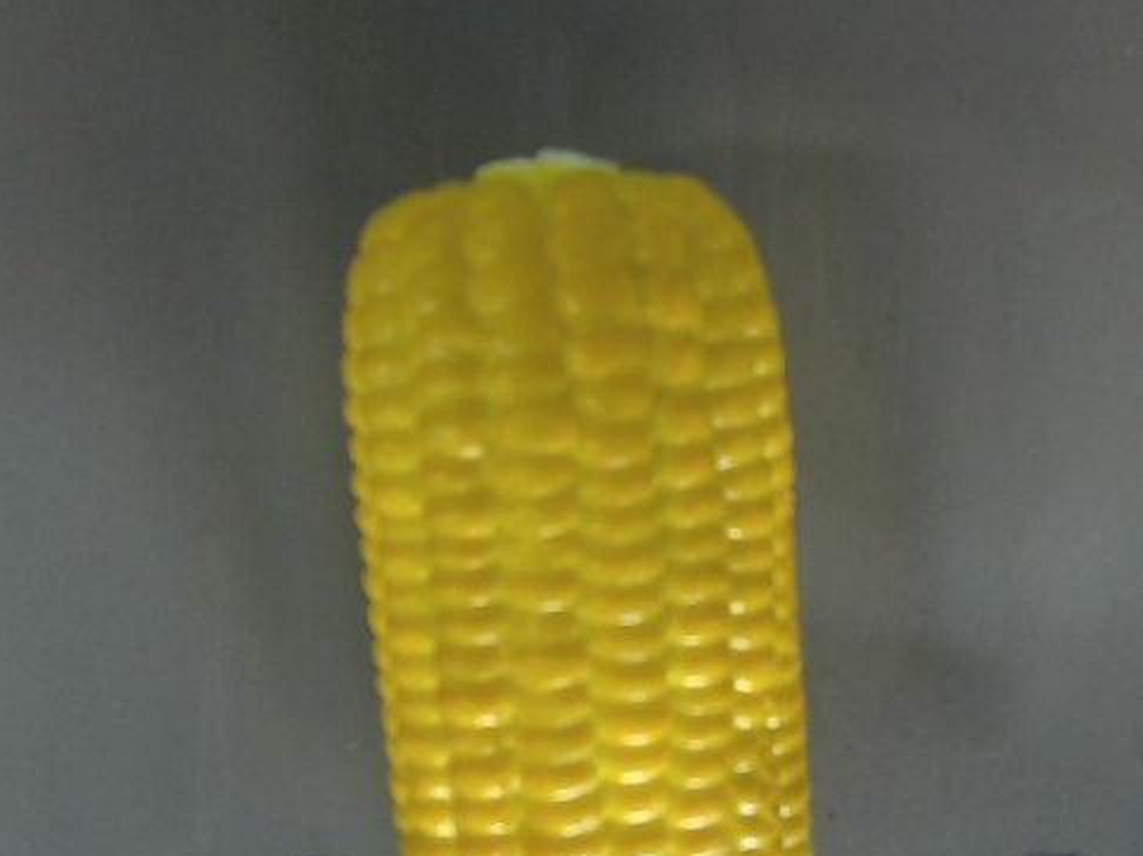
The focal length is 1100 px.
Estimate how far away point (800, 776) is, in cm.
12.4
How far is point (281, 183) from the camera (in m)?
0.151
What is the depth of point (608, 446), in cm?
10.7
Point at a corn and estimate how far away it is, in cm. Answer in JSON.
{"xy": [567, 371], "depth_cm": 10.7}
